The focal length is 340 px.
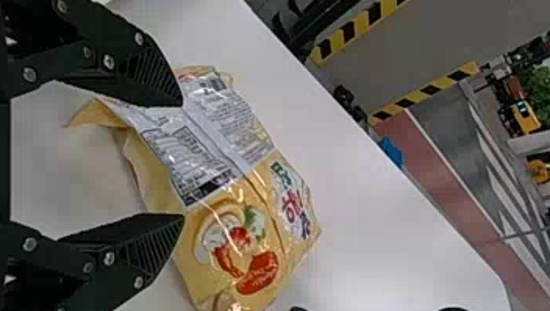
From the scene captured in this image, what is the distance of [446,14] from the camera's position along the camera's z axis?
1858mm

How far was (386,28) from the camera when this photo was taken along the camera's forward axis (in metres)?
2.02

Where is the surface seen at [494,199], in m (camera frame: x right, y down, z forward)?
(3.112, 0.620, 4.606)

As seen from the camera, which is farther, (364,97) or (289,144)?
(364,97)

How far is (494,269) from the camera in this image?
343.6 centimetres

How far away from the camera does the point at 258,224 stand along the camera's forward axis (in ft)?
0.97

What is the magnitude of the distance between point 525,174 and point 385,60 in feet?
25.73

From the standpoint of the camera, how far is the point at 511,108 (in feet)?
23.07

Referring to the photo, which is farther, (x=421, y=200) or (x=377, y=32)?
(x=377, y=32)

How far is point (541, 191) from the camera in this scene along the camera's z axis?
7.82 meters

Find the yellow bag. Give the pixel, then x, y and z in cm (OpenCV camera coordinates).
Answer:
(230, 199), at (-3.6, 3.6, 28.3)

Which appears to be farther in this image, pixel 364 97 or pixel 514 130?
pixel 514 130

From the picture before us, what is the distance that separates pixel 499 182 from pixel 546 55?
3.18 meters

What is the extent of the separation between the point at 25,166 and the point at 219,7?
0.33 metres

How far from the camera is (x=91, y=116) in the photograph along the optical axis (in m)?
0.27

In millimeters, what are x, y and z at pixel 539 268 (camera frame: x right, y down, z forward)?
(4117, 1752, 4988)

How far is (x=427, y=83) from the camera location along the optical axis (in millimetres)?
2119

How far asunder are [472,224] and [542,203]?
6.08 m
